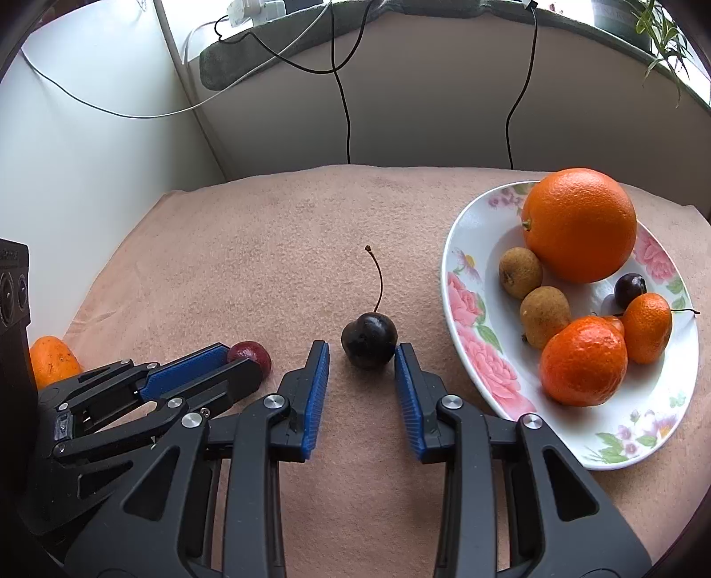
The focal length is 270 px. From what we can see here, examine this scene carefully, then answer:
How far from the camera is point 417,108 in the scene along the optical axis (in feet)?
1.000

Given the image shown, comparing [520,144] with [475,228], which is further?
[520,144]

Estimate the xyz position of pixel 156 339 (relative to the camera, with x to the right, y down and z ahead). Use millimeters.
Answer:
(-155, 44, 166)

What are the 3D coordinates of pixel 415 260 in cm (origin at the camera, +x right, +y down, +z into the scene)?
(3.6, -1.3, 16.8)

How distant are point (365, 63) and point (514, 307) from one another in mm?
331

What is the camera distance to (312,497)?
9.3cm

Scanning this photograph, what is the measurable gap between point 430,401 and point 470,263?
0.078 metres

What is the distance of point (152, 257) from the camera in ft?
0.776

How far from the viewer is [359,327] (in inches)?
4.81

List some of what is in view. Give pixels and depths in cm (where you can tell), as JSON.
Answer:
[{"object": "floral plate", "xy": [471, 311], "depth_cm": 11.3}, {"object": "orange fruit", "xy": [52, 359]}, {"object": "long stem", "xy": [381, 284], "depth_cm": 15.7}]

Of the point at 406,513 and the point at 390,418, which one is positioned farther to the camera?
the point at 390,418

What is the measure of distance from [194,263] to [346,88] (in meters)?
0.288

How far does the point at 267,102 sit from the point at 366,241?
314 mm

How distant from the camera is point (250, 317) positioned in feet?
0.536

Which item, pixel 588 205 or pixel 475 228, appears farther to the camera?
pixel 475 228

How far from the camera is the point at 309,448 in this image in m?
0.069

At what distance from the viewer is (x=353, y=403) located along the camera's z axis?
0.122 meters

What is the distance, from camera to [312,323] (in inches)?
6.05
